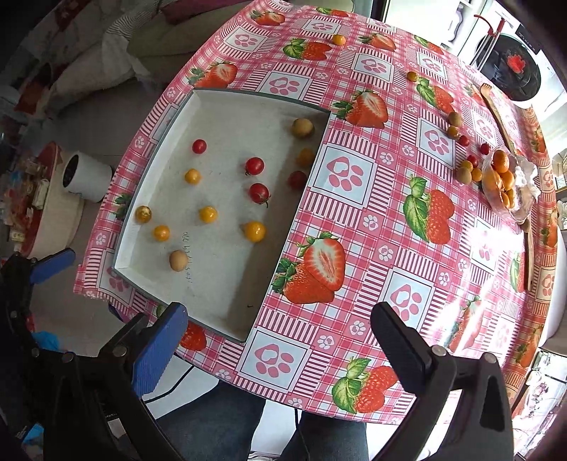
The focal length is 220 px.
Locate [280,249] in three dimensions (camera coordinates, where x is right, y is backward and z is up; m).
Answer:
(0.002, -0.249, -0.009)

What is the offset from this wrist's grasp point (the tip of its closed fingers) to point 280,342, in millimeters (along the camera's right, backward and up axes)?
(2, -113, -83)

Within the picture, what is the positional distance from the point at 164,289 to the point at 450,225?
1.314 feet

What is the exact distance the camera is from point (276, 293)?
24.9 cm

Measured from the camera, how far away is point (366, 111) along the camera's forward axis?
260mm

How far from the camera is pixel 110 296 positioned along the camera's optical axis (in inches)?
10.49

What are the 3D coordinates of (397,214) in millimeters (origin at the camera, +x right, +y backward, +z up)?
(149, -243, 35)

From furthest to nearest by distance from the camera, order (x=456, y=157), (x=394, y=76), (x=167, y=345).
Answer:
(x=394, y=76) → (x=456, y=157) → (x=167, y=345)

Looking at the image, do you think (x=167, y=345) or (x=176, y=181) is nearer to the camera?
(x=167, y=345)

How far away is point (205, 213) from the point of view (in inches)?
9.76

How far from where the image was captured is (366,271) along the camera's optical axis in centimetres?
24.0

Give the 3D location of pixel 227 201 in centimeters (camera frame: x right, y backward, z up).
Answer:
(-6.3, -26.1, 4.9)

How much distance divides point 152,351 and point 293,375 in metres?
0.22

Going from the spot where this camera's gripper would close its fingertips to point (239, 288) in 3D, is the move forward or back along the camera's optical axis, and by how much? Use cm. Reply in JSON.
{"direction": "forward", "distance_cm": 12.1}

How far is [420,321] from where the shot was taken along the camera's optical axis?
0.736 feet

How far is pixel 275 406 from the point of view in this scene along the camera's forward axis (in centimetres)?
78.5

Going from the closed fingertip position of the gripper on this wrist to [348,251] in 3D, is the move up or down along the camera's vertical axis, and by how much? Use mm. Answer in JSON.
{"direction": "up", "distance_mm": 25}

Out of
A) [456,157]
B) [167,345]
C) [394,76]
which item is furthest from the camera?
[394,76]

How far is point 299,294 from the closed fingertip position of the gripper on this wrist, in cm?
12.1

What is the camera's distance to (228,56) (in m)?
0.29

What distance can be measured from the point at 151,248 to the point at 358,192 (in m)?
0.28

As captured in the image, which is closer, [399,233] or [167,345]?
[167,345]

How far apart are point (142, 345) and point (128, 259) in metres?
0.26

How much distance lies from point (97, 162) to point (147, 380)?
1.33 meters

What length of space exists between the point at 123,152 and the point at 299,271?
1.32 metres

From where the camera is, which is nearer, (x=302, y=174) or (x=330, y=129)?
(x=302, y=174)

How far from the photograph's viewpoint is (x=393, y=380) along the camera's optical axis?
8.59 inches
